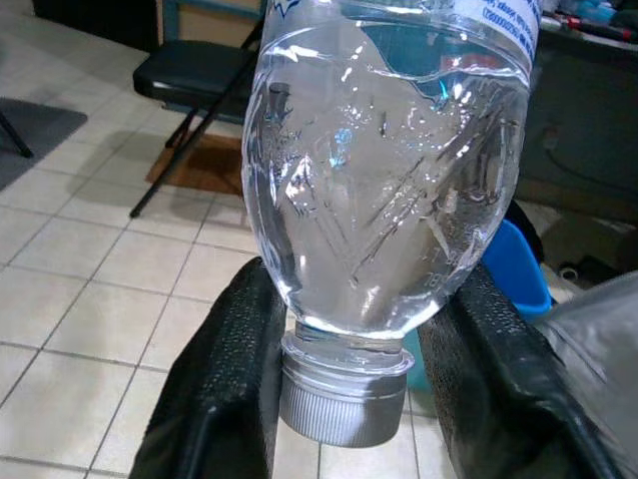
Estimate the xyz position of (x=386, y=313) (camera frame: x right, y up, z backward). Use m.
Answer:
(0.012, -0.014, -0.075)

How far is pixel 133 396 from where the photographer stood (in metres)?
0.81

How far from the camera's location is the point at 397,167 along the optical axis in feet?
0.24

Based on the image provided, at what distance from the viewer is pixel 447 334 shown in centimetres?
7.6

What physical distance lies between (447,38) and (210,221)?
3.887 feet

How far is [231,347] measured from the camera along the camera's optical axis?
0.217 feet

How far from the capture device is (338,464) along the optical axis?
0.77 m

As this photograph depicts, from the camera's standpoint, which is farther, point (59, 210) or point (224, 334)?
point (59, 210)

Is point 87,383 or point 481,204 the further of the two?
point 87,383

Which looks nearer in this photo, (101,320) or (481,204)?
(481,204)

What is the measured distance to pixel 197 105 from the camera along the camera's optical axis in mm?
964

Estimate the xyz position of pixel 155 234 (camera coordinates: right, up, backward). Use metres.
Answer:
(-0.448, 0.013, -1.119)

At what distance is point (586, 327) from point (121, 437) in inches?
32.64

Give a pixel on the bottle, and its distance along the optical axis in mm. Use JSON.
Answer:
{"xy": [384, 168], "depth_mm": 74}

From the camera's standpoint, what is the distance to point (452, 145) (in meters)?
0.07

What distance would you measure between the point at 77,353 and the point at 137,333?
11.9 centimetres

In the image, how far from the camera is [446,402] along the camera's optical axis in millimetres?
76
